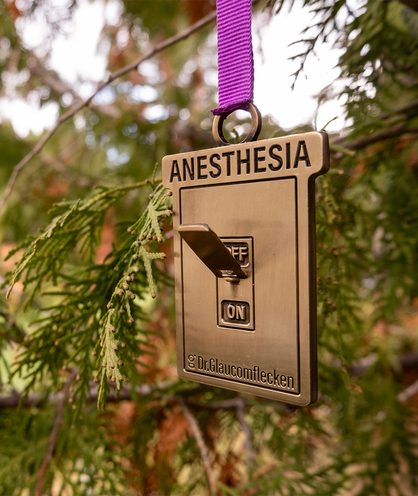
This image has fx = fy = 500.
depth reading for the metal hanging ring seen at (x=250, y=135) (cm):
16.1
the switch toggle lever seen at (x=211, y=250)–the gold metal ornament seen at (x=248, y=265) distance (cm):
1.3
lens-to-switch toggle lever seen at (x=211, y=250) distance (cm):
15.1
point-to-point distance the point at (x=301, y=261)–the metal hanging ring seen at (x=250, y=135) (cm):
4.5
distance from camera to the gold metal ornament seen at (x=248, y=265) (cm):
15.6
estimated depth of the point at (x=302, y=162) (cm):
14.5
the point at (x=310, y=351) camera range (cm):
14.7
